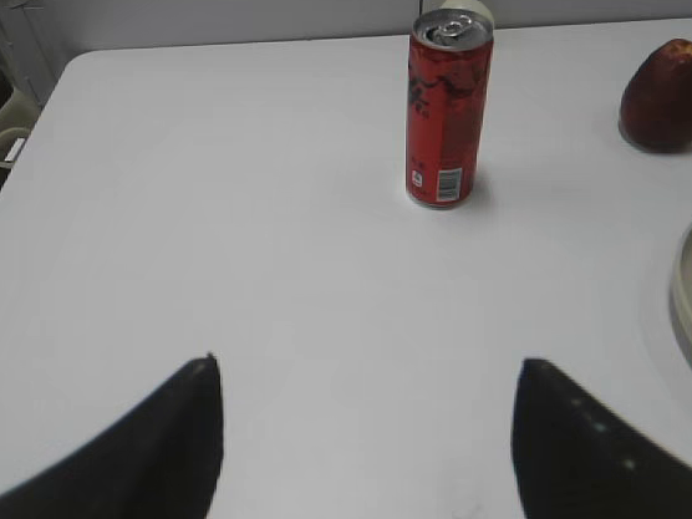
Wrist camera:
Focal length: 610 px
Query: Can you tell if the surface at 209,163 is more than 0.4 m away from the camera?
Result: yes
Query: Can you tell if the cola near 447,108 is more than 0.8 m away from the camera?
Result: no
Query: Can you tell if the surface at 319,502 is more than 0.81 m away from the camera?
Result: no
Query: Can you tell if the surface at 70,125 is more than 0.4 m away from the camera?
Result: yes
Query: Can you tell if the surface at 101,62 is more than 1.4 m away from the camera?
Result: no
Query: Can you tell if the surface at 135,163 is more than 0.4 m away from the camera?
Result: yes
